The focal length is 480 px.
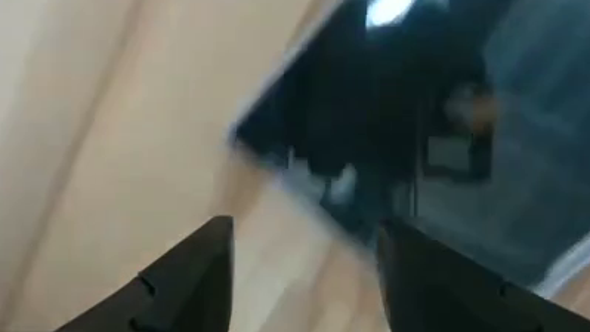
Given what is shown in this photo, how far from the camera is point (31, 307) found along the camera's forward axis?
212 millimetres

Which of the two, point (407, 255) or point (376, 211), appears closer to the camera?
point (407, 255)

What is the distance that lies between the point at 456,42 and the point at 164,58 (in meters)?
0.113

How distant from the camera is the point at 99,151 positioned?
0.196 m

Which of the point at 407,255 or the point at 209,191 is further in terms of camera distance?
the point at 209,191

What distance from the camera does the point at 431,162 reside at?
196mm

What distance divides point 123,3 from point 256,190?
0.299 ft

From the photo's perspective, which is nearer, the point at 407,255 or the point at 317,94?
the point at 407,255

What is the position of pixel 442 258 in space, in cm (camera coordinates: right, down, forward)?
(2.6, 1.6, 8.5)

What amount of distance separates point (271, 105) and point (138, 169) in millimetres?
62

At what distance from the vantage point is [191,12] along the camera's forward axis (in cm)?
18.3

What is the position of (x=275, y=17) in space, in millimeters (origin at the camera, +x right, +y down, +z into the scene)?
(-8, -57, 184)

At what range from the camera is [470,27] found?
183 mm

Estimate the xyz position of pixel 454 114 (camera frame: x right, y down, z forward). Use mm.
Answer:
(62, -20, 191)

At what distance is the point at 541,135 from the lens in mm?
193

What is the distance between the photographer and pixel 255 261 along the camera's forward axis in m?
0.207

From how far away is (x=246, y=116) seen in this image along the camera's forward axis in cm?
19.2

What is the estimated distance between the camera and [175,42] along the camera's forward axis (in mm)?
186

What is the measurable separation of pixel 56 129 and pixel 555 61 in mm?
200

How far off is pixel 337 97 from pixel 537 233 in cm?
10.0

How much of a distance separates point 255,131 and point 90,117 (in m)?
0.068
